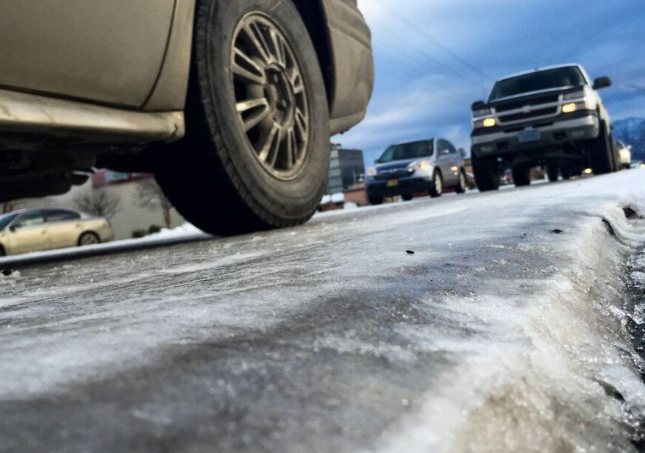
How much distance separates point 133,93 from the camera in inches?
89.0

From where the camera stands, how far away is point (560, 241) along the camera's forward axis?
1458 mm

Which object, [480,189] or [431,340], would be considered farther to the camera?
[480,189]

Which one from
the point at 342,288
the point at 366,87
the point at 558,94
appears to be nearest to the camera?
the point at 342,288

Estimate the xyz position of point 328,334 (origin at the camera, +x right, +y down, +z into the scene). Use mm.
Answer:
(6, 117, 701)

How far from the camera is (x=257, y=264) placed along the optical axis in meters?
1.56

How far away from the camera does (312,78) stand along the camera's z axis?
10.6 feet

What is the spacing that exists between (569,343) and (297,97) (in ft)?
8.23

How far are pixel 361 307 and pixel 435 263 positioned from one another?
0.37 m

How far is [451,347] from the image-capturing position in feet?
2.14

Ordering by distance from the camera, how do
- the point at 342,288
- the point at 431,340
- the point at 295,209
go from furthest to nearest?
the point at 295,209 → the point at 342,288 → the point at 431,340

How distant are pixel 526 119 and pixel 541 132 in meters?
0.28

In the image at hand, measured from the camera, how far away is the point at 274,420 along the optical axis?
1.52ft

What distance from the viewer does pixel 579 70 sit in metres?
9.06

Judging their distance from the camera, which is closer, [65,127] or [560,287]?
[560,287]

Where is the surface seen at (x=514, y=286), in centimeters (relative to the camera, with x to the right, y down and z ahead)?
(29, 9, 98)

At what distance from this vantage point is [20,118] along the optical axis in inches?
72.6

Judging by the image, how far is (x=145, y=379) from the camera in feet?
1.78

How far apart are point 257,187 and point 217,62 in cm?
55

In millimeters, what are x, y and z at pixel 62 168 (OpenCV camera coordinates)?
(-1107, -248, 2792)

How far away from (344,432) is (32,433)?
8.3 inches

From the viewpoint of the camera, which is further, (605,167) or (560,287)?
(605,167)

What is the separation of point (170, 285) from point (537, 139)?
25.5 ft
